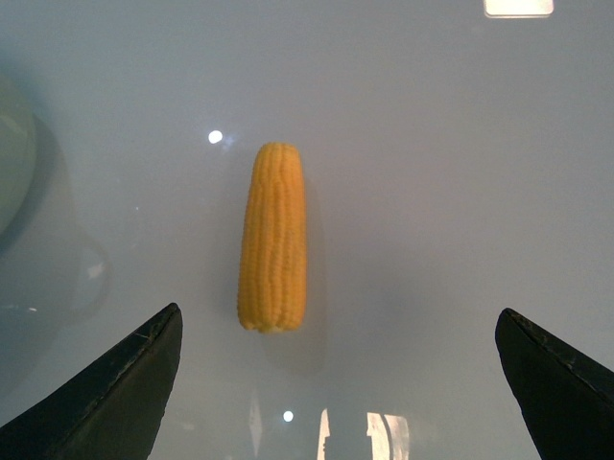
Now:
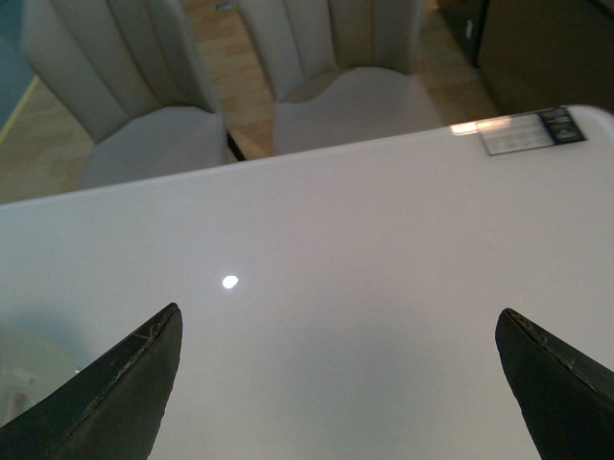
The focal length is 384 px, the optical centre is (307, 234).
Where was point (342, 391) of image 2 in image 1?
[338, 166]
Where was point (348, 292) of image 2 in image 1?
[363, 69]
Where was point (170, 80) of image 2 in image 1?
out of view
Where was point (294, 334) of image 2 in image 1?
[291, 104]
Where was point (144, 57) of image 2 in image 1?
out of view
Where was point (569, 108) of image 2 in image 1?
out of view
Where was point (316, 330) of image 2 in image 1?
[318, 102]
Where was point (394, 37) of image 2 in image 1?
out of view
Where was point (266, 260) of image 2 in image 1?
[269, 21]
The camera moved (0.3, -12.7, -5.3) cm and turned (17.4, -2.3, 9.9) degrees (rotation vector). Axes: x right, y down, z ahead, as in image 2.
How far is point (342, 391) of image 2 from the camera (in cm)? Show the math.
In image 1: (338, 166)
Lens distortion: small
Corrected for the turn = (338, 166) rotated by (-17.4, 2.3, -9.9) degrees = (351, 277)
Parallax in y = 277 - 391 = -114 px
Pixels from centre = 277 - 234 = 43 px
Depth = (focal length × move down - pixels from centre × move ahead) / parallax = (384 × (-12.7) - 43 × (-5.3)) / (-114) = (-4876.8 - (-227.9)) / (-114) = -4648.9 / (-114) = 40.8 cm
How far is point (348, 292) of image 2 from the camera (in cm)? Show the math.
In image 1: (363, 69)
Lens distortion: small
Corrected for the turn = (363, 69) rotated by (-17.4, 2.3, -9.9) degrees = (356, 186)
Parallax in y = 186 - 292 = -106 px
Pixels from centre = 186 - 234 = -48 px
Depth = (focal length × move down - pixels from centre × move ahead) / parallax = (384 × (-12.7) - (-48) × (-5.3)) / (-106) = (-4876.8 - 254.4) / (-106) = -5131.2 / (-106) = 48.4 cm
